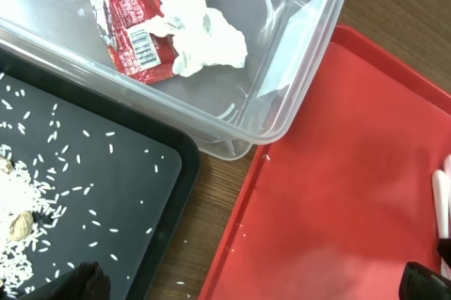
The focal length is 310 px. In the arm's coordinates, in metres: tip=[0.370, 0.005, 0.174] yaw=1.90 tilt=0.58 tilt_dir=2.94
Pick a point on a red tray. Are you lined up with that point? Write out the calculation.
Red tray: at (330, 226)
Where the gripper would land: (187, 215)
Gap right in the picture ≈ 0.146 m
Gap up in the picture ≈ -0.016 m
Picture right, in the arm's axes = (cos(yaw), sin(yaw)) = (cos(1.90), sin(1.90)) = (-0.323, 0.946)
Picture up, in the arm's axes = (-sin(yaw), cos(yaw)) = (-0.946, -0.323)
Move = gap right × picture right + gap up × picture up = 0.146 × (-0.323, 0.946) + (-0.016) × (-0.946, -0.323) = (-0.032, 0.143) m
Target = tip + move = (0.370, 0.005) + (-0.032, 0.143) = (0.338, 0.148) m
Distance to move = √((-0.032)² + 0.143²) = 0.147 m
Lined up (within 0.02 m)? 0.147 ≥ 0.02, so no
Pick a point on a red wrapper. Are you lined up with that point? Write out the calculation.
Red wrapper: at (142, 55)
Where the gripper would land: (187, 215)
Gap right in the picture ≈ -0.040 m
Gap up in the picture ≈ 0.131 m
Picture right, in the arm's axes = (cos(yaw), sin(yaw)) = (cos(1.90), sin(1.90)) = (-0.323, 0.946)
Picture up, in the arm's axes = (-sin(yaw), cos(yaw)) = (-0.946, -0.323)
Move = gap right × picture right + gap up × picture up = -0.040 × (-0.323, 0.946) + 0.131 × (-0.946, -0.323) = (-0.111, -0.080) m
Target = tip + move = (0.370, 0.005) + (-0.111, -0.080) = (0.259, -0.075) m
Distance to move = √((-0.111)² + (-0.080)²) = 0.137 m
Lined up (within 0.02 m)? 0.137 ≥ 0.02, so no
